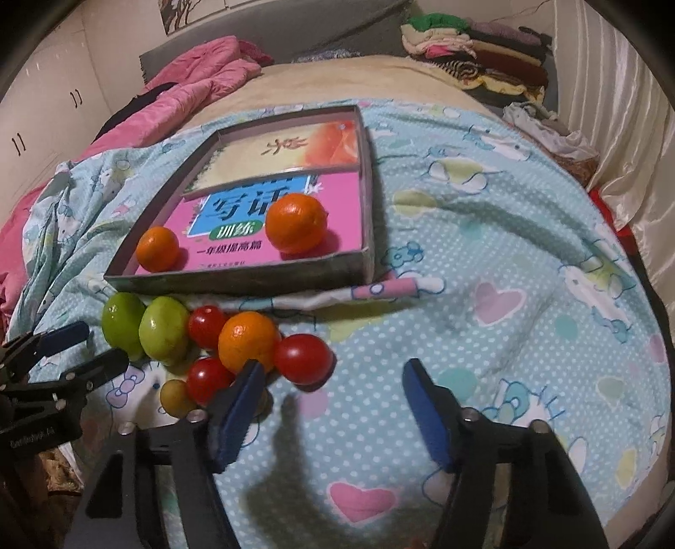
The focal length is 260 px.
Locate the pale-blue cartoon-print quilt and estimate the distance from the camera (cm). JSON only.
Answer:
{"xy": [506, 262], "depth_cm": 16.1}

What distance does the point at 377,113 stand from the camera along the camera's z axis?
33.2cm

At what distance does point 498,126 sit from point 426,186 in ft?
0.931

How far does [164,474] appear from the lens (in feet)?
0.343

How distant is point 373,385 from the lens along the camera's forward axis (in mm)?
127

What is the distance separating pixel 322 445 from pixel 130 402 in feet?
0.464

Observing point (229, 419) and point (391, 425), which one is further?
point (391, 425)

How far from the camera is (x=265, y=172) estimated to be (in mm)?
237

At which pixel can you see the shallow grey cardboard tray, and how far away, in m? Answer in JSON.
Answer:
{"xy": [236, 284], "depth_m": 0.150}

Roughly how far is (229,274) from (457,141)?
12.55 inches

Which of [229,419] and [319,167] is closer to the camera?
[229,419]

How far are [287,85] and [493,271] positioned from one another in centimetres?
82.5

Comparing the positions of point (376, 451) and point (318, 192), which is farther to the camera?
point (318, 192)

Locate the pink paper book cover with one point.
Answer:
(270, 249)

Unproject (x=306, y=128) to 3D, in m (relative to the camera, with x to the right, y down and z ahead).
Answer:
(-0.038, -0.226, 0.297)

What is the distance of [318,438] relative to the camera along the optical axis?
11.5cm

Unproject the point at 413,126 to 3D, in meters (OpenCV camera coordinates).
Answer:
(0.111, -0.240, 0.300)

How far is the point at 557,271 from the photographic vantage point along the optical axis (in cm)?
15.5

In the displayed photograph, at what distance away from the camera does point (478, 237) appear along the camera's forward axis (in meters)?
0.179

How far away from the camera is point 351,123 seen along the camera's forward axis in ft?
0.961

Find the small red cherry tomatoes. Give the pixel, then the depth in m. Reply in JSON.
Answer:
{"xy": [302, 358], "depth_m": 0.127}
